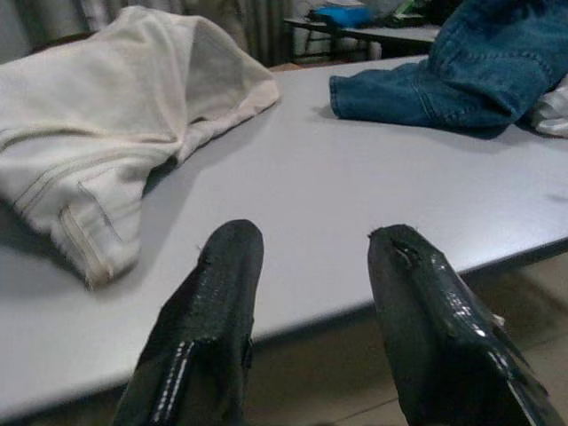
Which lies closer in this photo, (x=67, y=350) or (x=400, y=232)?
(x=400, y=232)

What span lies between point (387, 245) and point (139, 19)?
0.373 metres

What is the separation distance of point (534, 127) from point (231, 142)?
0.357 metres

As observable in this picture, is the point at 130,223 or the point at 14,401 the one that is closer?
the point at 14,401

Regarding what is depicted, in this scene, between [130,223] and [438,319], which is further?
[130,223]

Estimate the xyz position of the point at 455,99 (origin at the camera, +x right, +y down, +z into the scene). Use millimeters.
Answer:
(200, -133, 424)

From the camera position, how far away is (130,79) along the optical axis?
339mm

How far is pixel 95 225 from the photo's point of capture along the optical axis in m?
0.218

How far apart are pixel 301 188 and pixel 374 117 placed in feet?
0.679

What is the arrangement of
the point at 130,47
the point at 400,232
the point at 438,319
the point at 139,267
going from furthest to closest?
the point at 130,47
the point at 139,267
the point at 400,232
the point at 438,319

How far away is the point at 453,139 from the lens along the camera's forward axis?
1.355ft

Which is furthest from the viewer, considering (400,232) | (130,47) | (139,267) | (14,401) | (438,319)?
(130,47)

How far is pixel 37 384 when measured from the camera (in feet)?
0.553

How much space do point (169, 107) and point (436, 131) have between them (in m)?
0.307

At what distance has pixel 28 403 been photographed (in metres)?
0.161

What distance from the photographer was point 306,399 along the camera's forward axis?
0.852 m

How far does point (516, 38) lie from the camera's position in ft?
1.430

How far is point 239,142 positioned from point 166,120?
0.098 m

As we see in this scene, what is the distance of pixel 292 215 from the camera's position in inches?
11.36

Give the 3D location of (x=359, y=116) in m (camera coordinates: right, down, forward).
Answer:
(0.098, -0.127, 0.479)

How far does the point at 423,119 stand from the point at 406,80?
0.081m

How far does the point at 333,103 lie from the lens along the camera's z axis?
1.595 ft

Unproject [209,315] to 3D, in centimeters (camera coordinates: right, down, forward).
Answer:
(-1.3, 1.8, 6.1)
